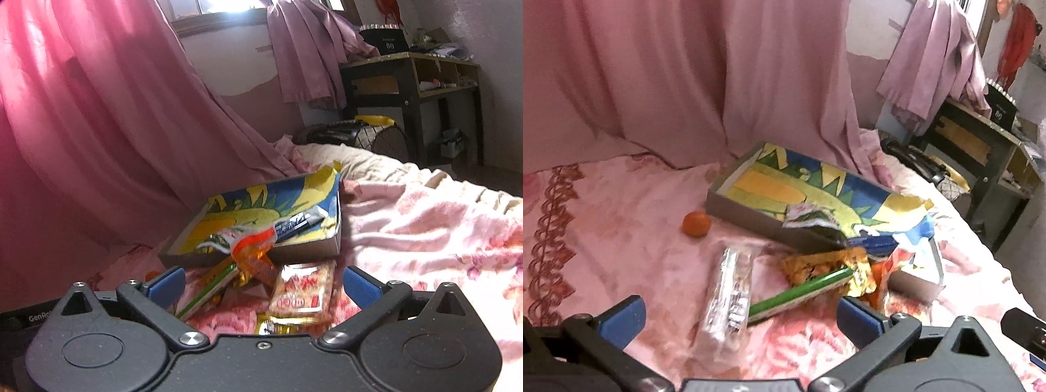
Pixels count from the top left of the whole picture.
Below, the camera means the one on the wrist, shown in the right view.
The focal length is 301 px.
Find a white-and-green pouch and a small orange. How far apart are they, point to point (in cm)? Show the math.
White-and-green pouch: pixel (810, 216), depth ≈ 35.8 cm
Small orange: pixel (696, 225), depth ≈ 35.9 cm
Offset across the image ≈ 13.9 cm
Depth offset = 35.9 - 35.8 = 0.1 cm
Distance = √(offset across the image² + depth offset²) = √(13.9² + 0.1²) = 13.9 cm
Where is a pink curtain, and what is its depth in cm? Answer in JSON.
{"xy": [618, 47], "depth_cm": 38.7}
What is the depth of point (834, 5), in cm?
44.1
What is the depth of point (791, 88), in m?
0.596
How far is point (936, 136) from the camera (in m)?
0.866
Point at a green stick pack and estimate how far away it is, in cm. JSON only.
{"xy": [800, 297], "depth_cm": 30.4}
